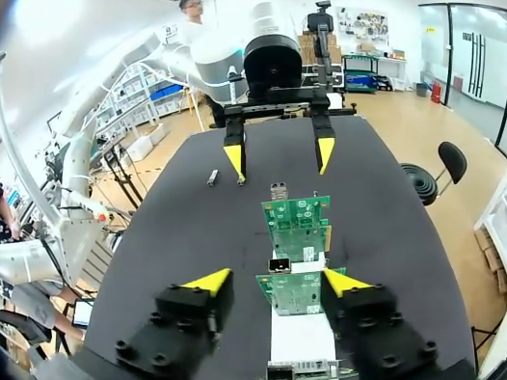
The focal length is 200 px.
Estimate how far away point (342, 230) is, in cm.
33.3
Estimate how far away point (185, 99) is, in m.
3.646
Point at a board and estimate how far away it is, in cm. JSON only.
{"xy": [298, 227], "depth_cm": 21.5}
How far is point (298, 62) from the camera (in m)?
0.192
